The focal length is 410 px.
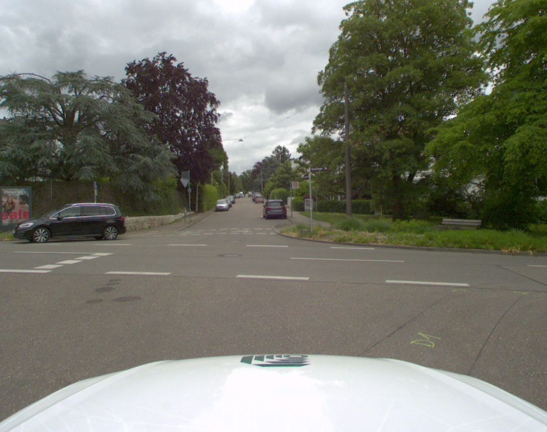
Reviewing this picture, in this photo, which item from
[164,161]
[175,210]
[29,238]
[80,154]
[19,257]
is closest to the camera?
[19,257]

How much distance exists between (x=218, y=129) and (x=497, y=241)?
117 ft

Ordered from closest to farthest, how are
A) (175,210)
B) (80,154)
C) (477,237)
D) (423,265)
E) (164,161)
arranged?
(423,265) < (477,237) < (80,154) < (164,161) < (175,210)

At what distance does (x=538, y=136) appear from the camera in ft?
47.4

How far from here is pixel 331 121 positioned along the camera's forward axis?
99.2 feet

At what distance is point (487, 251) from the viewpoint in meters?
13.6

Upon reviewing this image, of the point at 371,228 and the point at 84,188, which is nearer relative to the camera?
the point at 371,228

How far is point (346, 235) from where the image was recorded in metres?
16.0

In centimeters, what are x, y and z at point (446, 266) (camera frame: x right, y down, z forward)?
(408, 118, 989)

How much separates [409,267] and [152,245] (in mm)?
8966

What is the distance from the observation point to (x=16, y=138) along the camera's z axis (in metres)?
22.6

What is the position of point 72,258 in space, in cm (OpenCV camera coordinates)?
(-551, 114, 1125)

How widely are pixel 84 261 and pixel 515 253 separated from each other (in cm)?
1298

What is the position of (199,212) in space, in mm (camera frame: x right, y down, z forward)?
(-8880, -465, 49010)

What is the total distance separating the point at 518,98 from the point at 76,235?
63.2 ft

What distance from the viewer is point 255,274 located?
8556 mm

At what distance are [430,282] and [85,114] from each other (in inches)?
937

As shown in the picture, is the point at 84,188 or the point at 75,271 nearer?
the point at 75,271

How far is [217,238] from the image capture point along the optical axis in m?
18.2

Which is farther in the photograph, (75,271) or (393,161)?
(393,161)

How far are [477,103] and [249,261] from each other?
13.3 m

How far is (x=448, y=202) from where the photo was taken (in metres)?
32.9

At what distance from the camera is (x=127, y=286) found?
741 centimetres
